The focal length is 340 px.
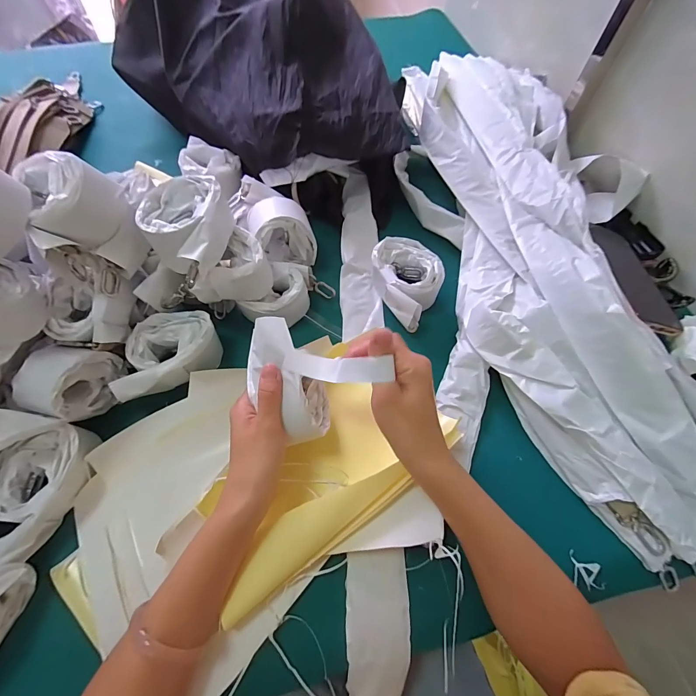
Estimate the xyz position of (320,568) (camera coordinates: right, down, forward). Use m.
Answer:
(-0.026, 0.204, 0.311)

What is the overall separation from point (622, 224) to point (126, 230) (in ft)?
2.193

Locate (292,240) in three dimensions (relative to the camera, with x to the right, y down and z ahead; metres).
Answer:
(-0.072, -0.140, 0.440)

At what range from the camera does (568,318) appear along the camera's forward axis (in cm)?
37.6

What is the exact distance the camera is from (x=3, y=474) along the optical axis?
0.307m

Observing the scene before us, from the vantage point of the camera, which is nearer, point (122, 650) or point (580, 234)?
point (122, 650)

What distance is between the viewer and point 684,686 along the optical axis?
1.983ft

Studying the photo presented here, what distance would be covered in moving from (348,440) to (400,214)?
1.195ft

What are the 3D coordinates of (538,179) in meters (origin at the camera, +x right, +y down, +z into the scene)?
(0.263, -0.233, 0.467)

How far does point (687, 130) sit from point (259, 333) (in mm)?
612

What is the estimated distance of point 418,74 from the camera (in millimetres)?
698

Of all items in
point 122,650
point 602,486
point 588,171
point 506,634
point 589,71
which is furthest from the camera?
point 588,171

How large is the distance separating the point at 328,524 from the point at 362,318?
0.243 meters

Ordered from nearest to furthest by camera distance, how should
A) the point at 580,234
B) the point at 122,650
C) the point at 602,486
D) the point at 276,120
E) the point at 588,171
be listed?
the point at 122,650, the point at 602,486, the point at 580,234, the point at 276,120, the point at 588,171

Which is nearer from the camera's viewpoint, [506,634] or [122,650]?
[122,650]

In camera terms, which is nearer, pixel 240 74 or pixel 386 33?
pixel 240 74

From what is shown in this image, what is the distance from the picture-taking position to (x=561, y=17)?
1.993 ft

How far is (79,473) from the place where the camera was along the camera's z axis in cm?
32.5

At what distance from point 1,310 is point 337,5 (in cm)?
62.3

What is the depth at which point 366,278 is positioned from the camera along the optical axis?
47.0 centimetres

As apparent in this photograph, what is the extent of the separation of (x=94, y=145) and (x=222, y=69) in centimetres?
29.7

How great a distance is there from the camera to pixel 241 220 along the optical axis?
435 millimetres

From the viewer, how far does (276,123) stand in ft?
1.495
